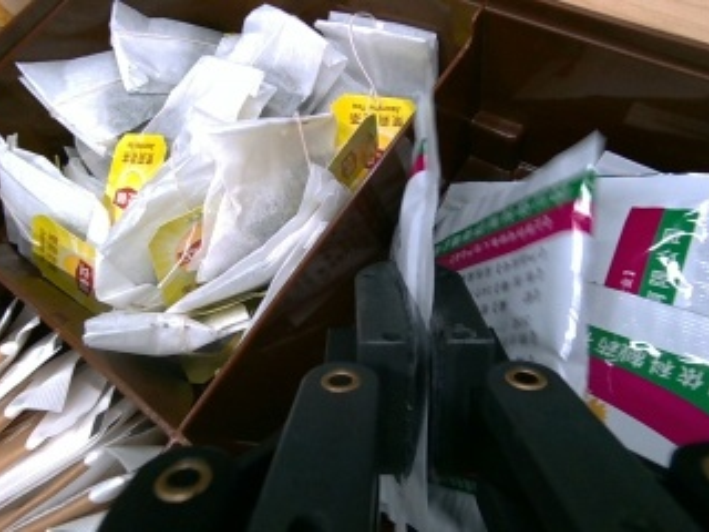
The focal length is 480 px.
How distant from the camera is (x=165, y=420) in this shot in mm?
102

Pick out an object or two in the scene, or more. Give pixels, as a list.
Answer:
- white sachet (417, 236)

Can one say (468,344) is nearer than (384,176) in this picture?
Yes

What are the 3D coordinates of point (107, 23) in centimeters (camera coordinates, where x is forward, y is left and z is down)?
(16.6, 8.5, -8.3)

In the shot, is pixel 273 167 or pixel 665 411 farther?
pixel 273 167

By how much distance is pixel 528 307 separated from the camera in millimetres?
109

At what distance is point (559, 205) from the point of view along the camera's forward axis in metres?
0.117

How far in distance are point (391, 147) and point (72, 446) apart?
9.9 centimetres

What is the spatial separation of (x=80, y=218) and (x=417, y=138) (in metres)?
0.099

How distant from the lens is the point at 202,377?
123mm

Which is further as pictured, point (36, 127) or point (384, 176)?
point (36, 127)

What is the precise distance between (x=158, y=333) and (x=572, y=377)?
0.093 meters

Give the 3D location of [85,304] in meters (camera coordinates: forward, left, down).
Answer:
(0.146, 0.081, 0.012)

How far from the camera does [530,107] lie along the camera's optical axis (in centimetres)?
13.8

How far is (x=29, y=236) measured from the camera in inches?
5.72

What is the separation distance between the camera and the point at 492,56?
0.130 m

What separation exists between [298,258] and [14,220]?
10.7cm

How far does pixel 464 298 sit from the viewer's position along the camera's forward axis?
0.287 feet
